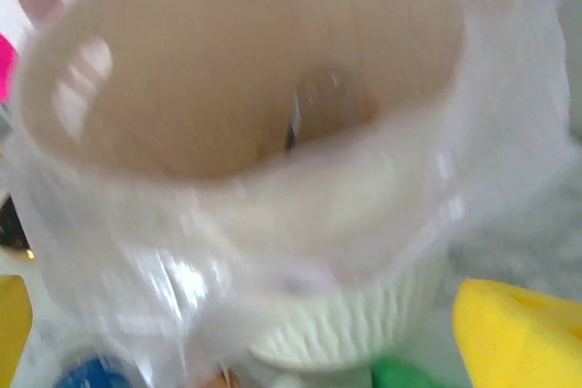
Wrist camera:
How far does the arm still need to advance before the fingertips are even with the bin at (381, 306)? I'd say 11.5 cm.
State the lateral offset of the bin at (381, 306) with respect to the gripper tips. Maybe 8.1 cm right.
